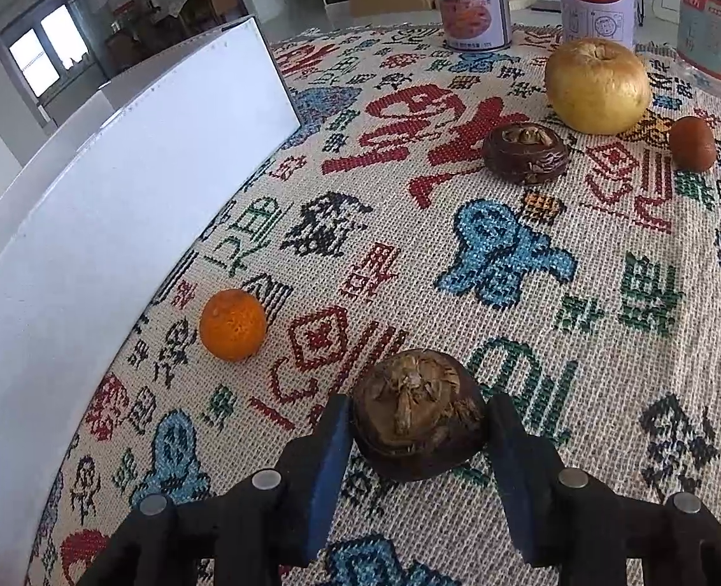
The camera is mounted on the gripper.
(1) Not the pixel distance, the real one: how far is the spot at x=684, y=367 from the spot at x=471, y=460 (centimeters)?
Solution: 8.6 centimeters or so.
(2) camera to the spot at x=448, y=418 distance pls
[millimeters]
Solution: 100 millimeters, roughly.
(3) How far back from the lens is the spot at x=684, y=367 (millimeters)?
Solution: It's about 103 millimeters away.
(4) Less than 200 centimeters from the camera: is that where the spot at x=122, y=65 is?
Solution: no
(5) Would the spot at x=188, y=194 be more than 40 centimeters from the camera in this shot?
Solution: no
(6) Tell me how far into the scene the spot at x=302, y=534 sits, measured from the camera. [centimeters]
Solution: 6.5 centimeters or so.
